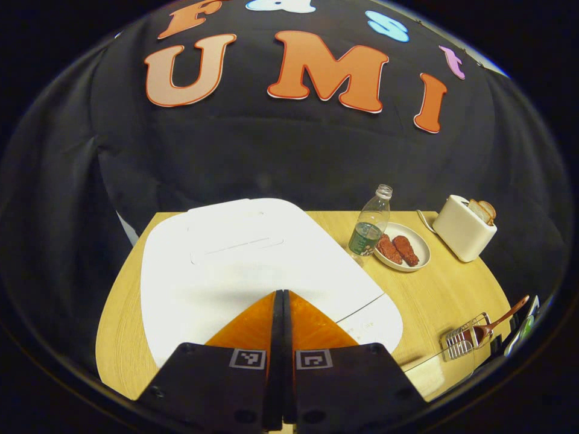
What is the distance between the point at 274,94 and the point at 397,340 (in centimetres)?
60.8

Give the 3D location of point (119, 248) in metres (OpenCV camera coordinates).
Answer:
(-0.772, 0.158, 0.611)

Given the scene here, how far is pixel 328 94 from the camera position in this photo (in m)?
0.44

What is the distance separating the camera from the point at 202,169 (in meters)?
0.57

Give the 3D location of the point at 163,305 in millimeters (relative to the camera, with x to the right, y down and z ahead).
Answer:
(-121, 97, 139)

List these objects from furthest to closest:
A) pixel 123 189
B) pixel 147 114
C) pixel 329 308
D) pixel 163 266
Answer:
pixel 123 189 → pixel 147 114 → pixel 163 266 → pixel 329 308

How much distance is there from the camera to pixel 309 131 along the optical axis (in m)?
0.52

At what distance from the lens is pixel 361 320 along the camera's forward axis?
13.2cm

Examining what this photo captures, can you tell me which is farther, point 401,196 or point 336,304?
point 401,196

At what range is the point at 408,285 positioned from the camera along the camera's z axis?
1.206ft

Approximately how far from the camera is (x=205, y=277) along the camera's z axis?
181 millimetres

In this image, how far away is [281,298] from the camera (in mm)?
134

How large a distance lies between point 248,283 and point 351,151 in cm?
55.4

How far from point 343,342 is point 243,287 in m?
0.12

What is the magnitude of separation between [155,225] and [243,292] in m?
0.51

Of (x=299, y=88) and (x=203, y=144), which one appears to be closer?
(x=299, y=88)

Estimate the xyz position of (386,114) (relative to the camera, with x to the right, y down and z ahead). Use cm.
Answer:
(31.7, -37.7, 48.4)

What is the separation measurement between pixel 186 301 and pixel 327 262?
152 mm

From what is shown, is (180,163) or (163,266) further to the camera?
(180,163)

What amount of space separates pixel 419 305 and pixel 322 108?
2.060 ft

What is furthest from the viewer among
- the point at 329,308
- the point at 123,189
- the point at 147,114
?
the point at 123,189

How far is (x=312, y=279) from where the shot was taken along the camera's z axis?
18.1 centimetres

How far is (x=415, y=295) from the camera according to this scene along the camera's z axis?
0.34 meters
